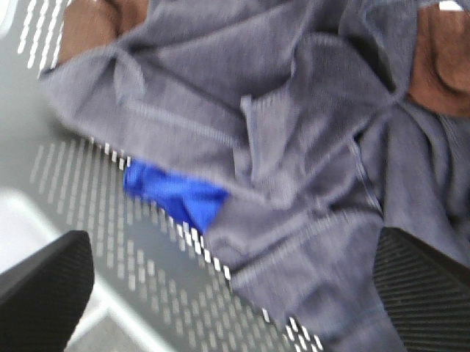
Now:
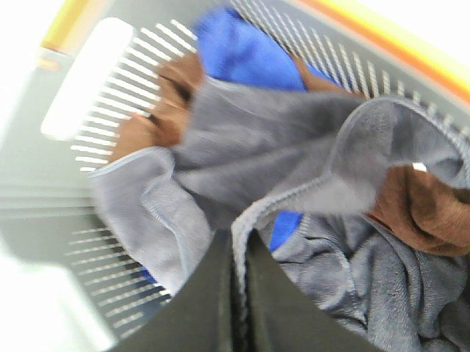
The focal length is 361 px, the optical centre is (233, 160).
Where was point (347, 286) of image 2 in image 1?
[356, 171]
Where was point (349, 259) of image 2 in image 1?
[358, 141]
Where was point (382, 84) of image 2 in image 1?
out of view
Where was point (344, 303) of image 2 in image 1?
[353, 190]
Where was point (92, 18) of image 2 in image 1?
out of view
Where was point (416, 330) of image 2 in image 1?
[444, 209]
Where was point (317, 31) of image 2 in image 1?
out of view
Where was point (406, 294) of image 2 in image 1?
[430, 169]
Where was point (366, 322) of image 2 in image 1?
[380, 206]
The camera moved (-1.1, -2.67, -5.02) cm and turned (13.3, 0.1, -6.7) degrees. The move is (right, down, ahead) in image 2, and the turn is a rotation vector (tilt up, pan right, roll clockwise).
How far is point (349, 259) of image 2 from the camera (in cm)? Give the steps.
In image 1: (358, 141)
Lens distortion: small
Corrected for the turn = (358, 141) rotated by (-13.3, -0.1, 6.7) degrees = (356, 240)
Disparity in y = 240 - 259 = -19 px
Pixels from centre = 240 - 160 = 80 px
Depth = (focal length * move down - pixels from centre * move ahead) / disparity = (361 * (-2.67) - 80 * (-5.02)) / (-19) = (-963.87 - (-401.6)) / (-19) = -562.27 / (-19) = 29.6 cm
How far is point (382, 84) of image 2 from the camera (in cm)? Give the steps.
In image 1: out of view, so can't triangulate
Depth: about 22.5 cm
